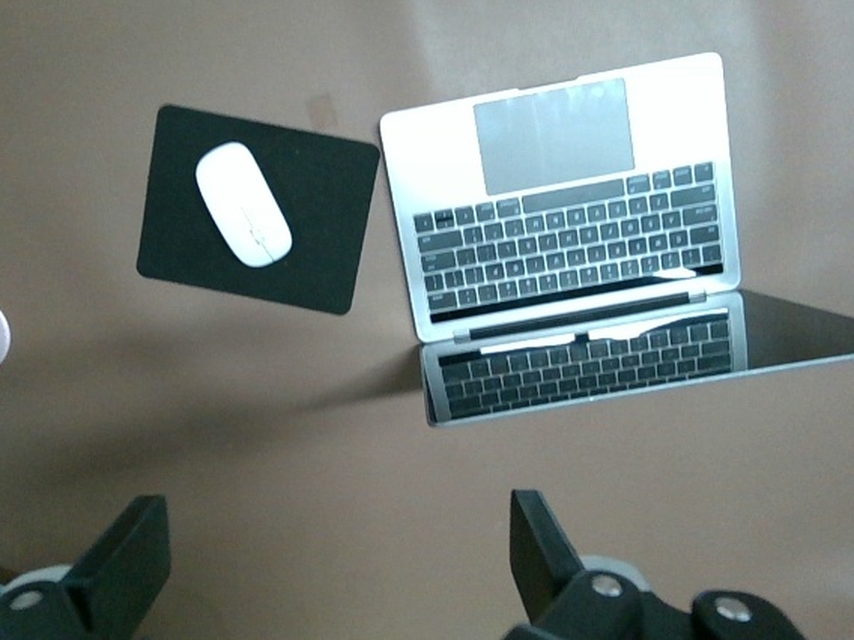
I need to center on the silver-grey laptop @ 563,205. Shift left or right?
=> Right.
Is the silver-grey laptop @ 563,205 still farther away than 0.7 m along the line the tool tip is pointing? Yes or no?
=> No.
